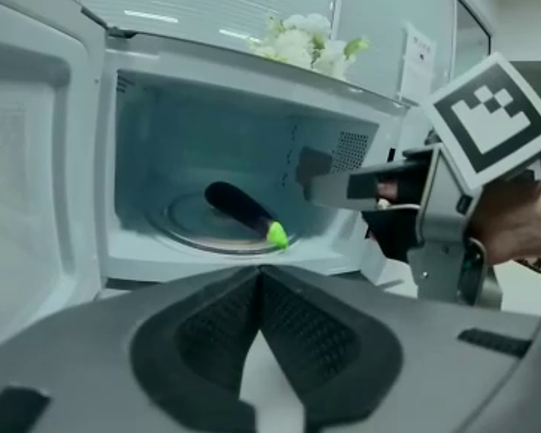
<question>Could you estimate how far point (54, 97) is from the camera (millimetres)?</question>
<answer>Approx. 88mm.</answer>
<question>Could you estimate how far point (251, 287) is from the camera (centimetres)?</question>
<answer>Approx. 10.5cm.</answer>
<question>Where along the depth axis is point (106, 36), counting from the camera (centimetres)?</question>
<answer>Approx. 10.6cm.</answer>
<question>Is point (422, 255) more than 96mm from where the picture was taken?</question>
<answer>Yes.</answer>
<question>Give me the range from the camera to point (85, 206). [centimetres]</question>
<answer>Approx. 14.8cm.</answer>
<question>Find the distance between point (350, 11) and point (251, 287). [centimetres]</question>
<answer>Approx. 125.2cm.</answer>
